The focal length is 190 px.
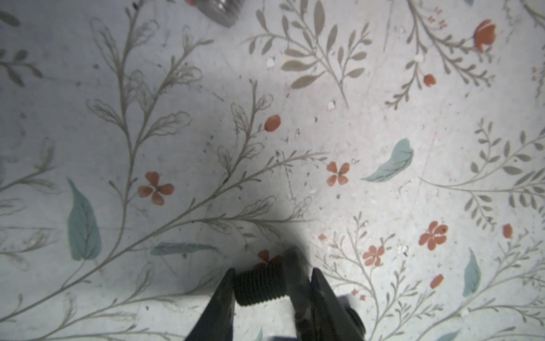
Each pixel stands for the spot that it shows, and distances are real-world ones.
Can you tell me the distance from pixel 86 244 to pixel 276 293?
0.290 ft

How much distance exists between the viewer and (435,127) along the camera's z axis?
9.3 cm

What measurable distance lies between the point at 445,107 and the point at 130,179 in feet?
0.487

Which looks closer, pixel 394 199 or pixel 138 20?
pixel 138 20

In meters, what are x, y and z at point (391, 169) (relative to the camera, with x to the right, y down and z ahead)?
(0.059, -0.001, 0.095)

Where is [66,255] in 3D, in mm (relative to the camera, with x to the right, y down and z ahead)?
(-92, 36, 85)

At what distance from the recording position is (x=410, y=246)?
0.348 ft

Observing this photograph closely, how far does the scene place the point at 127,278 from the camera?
0.091m

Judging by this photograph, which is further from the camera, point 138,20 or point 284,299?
point 284,299

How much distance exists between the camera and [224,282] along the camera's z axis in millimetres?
82

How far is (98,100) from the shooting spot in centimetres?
7.5

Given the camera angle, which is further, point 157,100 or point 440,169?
point 440,169

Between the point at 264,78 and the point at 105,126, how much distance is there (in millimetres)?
67

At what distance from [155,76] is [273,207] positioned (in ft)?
0.235

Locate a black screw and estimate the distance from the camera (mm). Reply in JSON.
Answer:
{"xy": [261, 285], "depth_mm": 90}

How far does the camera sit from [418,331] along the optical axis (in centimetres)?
12.0

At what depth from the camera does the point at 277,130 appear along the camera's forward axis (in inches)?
3.35

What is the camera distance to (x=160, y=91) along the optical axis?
0.077 m
